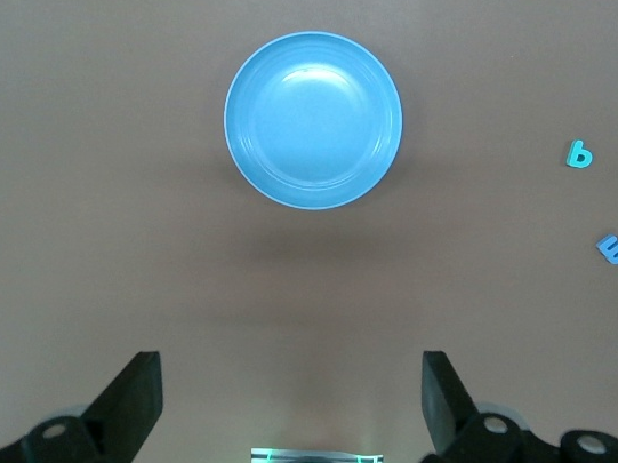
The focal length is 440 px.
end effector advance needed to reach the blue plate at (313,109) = 0.35 m.
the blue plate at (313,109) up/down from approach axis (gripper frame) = 0.13 m up.
